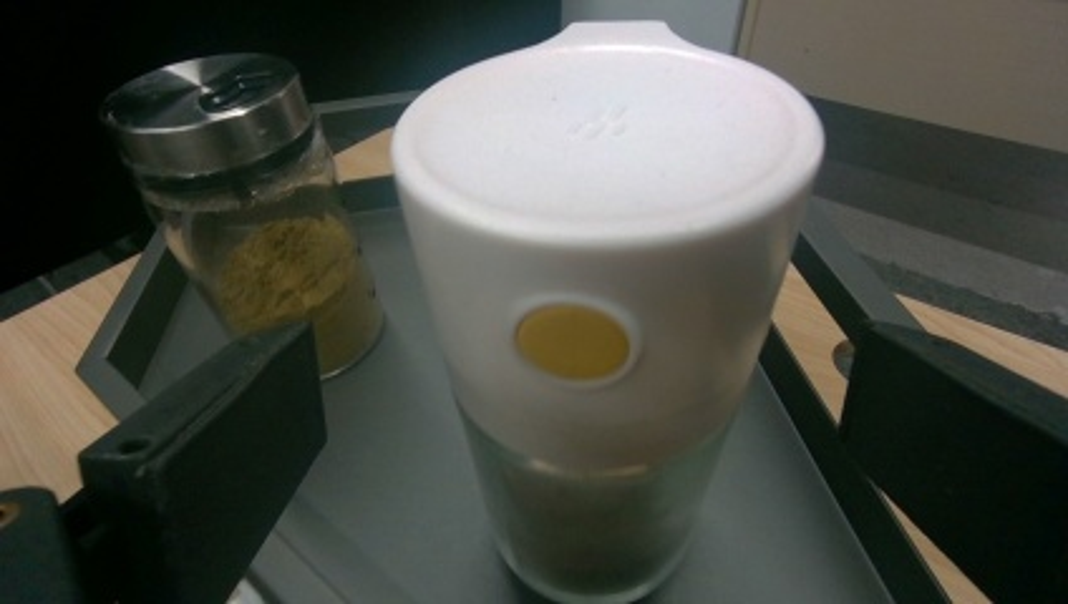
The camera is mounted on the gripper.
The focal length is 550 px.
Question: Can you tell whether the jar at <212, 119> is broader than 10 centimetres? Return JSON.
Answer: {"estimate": false}

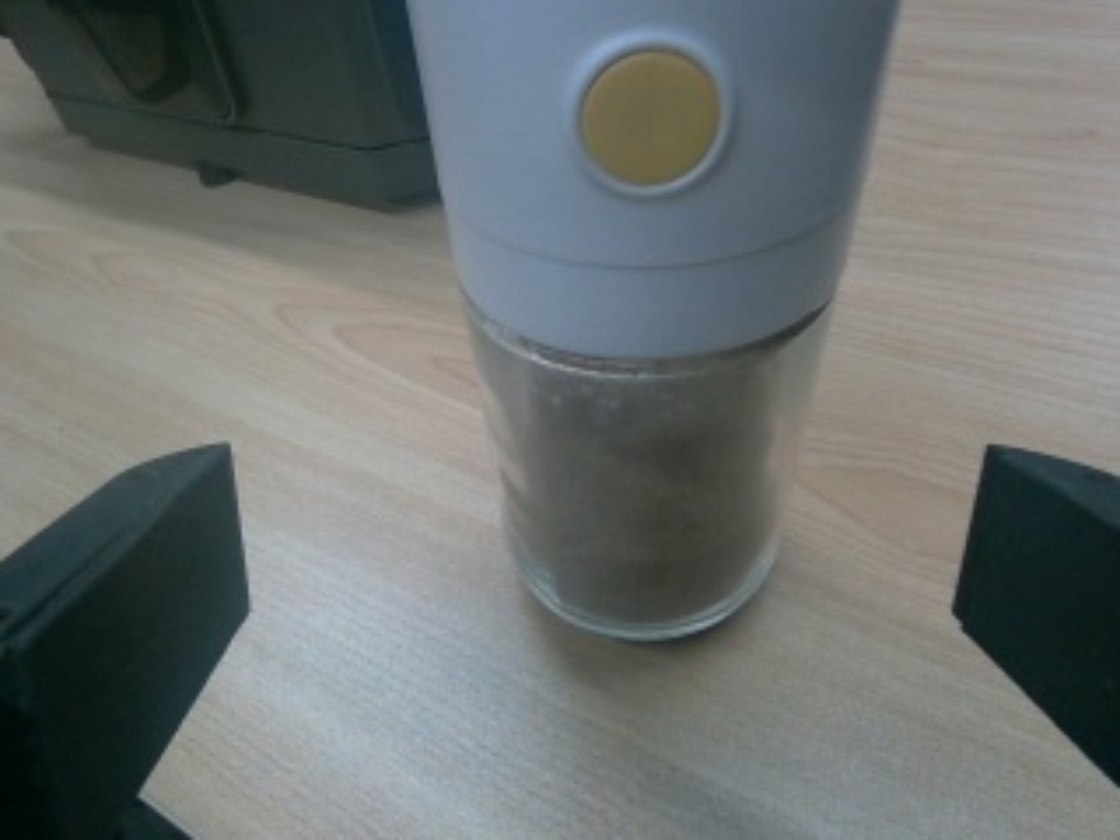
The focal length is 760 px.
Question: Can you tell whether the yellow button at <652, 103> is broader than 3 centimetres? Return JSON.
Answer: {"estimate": false}

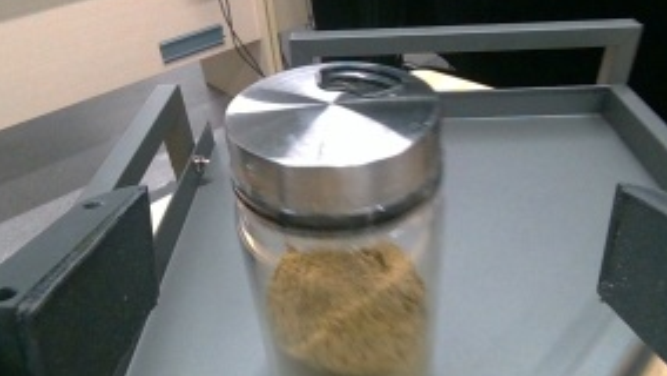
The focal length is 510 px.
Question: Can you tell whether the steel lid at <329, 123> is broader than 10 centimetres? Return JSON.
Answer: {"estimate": false}

